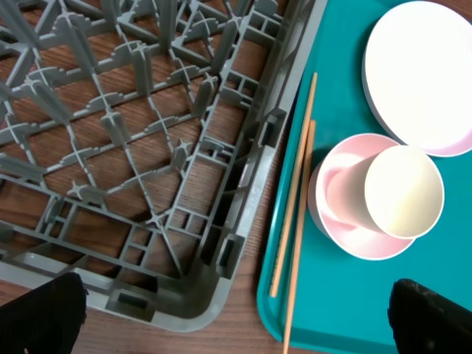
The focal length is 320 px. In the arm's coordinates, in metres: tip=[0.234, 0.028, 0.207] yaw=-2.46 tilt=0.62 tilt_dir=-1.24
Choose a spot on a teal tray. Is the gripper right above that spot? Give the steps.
Teal tray: pixel (346, 285)
Spot straight below the gripper: (182, 241)
Error right in the picture ≈ 0.171 m
Error up in the picture ≈ -0.048 m
Picture right, in the arm's axes = (cos(yaw), sin(yaw)) = (cos(-2.46), sin(-2.46)) = (-0.777, -0.630)
Picture up, in the arm's axes = (-sin(yaw), cos(yaw)) = (0.630, -0.777)
Move = error right × picture right + error up × picture up = 0.171 × (-0.777, -0.630) + (-0.048) × (0.630, -0.777) = (-0.163, -0.070) m
Target = tip + move = (0.234, 0.028) + (-0.163, -0.070) = (0.071, -0.042) m
Distance to move = √((-0.163)² + (-0.070)²) = 0.177 m
Lined up (within 0.02 m)? 0.177 ≥ 0.02, so no
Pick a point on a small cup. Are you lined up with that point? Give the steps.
Small cup: pixel (403, 192)
Spot straight below the gripper: (182, 241)
Error right in the picture ≈ 0.175 m
Error up in the picture ≈ 0.044 m
Picture right, in the arm's axes = (cos(yaw), sin(yaw)) = (cos(-2.46), sin(-2.46)) = (-0.777, -0.630)
Picture up, in the arm's axes = (-sin(yaw), cos(yaw)) = (0.630, -0.777)
Move = error right × picture right + error up × picture up = 0.175 × (-0.777, -0.630) + 0.044 × (0.630, -0.777) = (-0.108, -0.144) m
Target = tip + move = (0.234, 0.028) + (-0.108, -0.144) = (0.126, -0.116) m
Distance to move = √((-0.108)² + (-0.144)²) = 0.180 m
Lined up (within 0.02 m)? 0.180 ≥ 0.02, so no
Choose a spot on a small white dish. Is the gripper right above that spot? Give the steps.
Small white dish: pixel (432, 79)
Spot straight below the gripper: (182, 241)
Error right in the picture ≈ 0.290 m
Error up in the picture ≈ 0.191 m
Picture right, in the arm's axes = (cos(yaw), sin(yaw)) = (cos(-2.46), sin(-2.46)) = (-0.777, -0.630)
Picture up, in the arm's axes = (-sin(yaw), cos(yaw)) = (0.630, -0.777)
Move = error right × picture right + error up × picture up = 0.290 × (-0.777, -0.630) + 0.191 × (0.630, -0.777) = (-0.105, -0.331) m
Target = tip + move = (0.234, 0.028) + (-0.105, -0.331) = (0.129, -0.303) m
Distance to move = √((-0.105)² + (-0.331)²) = 0.347 m
Lined up (within 0.02 m)? 0.347 ≥ 0.02, so no
